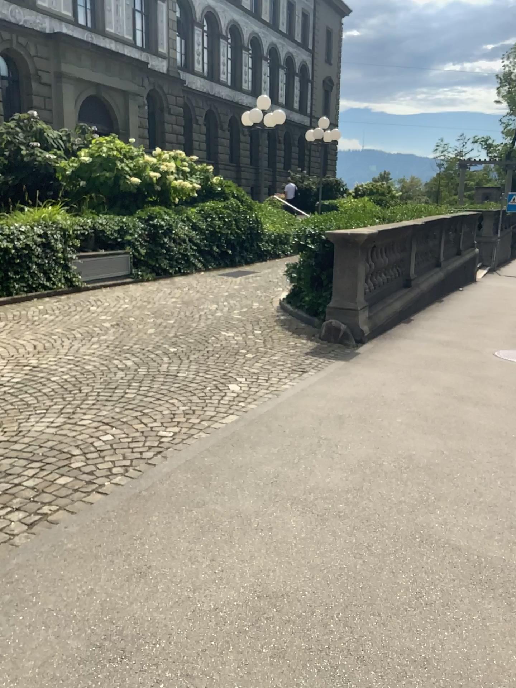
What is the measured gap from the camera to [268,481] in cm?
319

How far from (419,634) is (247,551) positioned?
2.55 feet

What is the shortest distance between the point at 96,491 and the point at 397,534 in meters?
1.54

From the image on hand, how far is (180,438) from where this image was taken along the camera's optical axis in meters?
3.77

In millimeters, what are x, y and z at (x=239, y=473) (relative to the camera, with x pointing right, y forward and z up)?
(-102, 3277, -781)

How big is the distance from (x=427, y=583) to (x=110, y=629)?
4.12 ft

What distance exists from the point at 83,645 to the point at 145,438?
187cm

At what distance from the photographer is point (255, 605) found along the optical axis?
2.15 metres

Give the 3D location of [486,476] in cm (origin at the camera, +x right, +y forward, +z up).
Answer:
(138, 345, -84)

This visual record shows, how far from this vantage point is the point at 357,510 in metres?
2.91

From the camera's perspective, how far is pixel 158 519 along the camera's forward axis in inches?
108

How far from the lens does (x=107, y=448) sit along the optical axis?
3.56m

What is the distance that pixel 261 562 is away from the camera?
2426 mm

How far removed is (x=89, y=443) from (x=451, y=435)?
2477mm

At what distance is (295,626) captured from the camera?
6.75ft

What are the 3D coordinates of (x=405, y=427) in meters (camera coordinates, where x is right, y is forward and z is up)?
(1.08, 4.14, -0.66)

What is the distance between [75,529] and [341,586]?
1.21 metres

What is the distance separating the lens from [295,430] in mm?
3990
